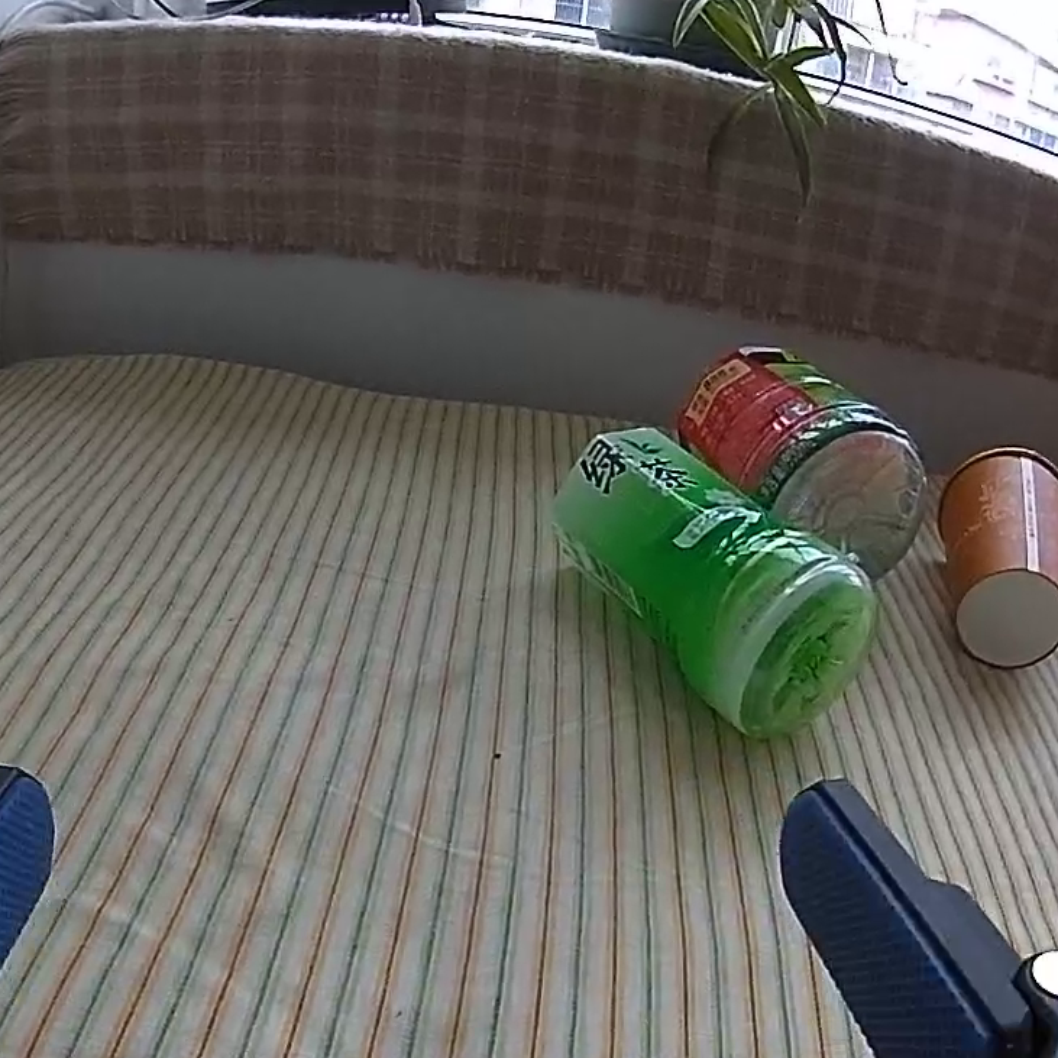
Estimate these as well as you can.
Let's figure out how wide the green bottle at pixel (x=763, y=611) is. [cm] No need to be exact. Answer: 5 centimeters
